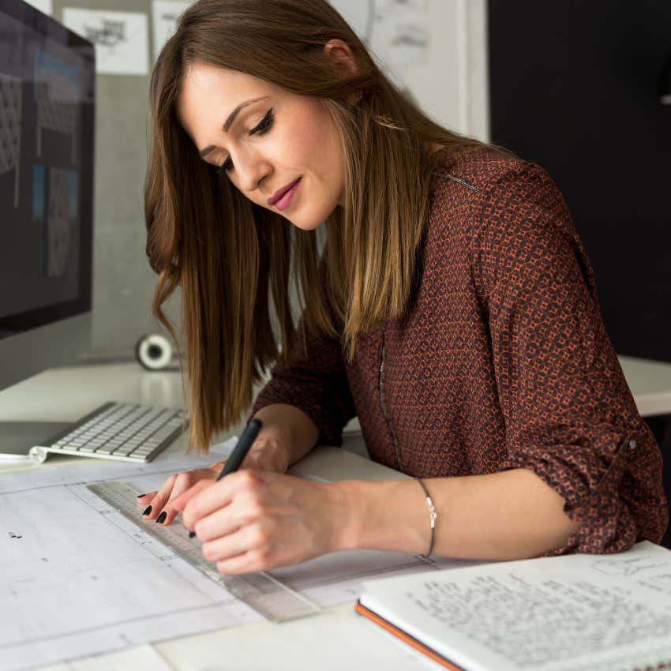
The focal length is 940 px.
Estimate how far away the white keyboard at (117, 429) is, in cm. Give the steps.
Endpoints: (31, 447), (165, 448)
True size ≈ 19.1 cm
Apparent size = √((165 - 31)² + (448 - 447)²) = 134 px
Depth = focal length · true size / apparent size = 940 · 19.1 / 134 = 134.0 cm
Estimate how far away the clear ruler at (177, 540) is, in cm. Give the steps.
Endpoints: (94, 483), (302, 617)
True size ≈ 20.7 cm
Apparent size = √((302 - 94)² + (617 - 483)²) = 247 px
Depth = focal length · true size / apparent size = 940 · 20.7 / 247 = 78.8 cm
